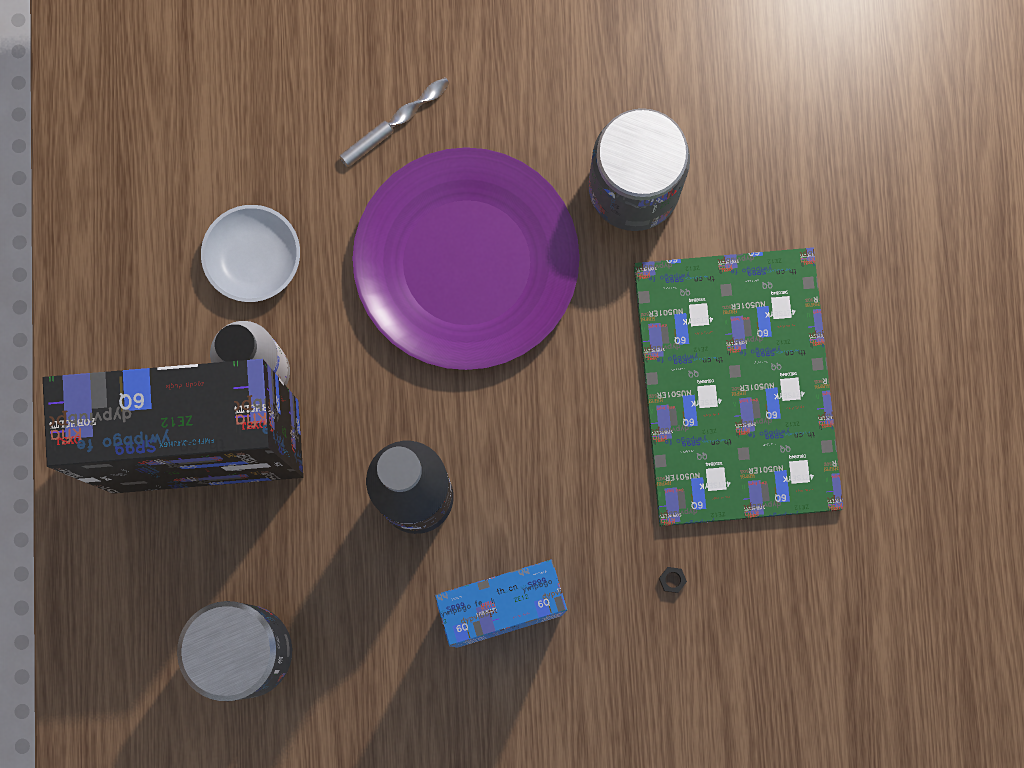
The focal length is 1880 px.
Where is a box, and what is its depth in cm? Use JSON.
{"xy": [173, 426], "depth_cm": 131.5}
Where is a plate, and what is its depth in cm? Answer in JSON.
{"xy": [466, 258], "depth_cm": 155.0}
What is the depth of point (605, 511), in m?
1.523
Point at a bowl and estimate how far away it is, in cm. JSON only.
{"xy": [250, 253], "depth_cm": 155.1}
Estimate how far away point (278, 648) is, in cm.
141.6
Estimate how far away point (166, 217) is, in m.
1.560
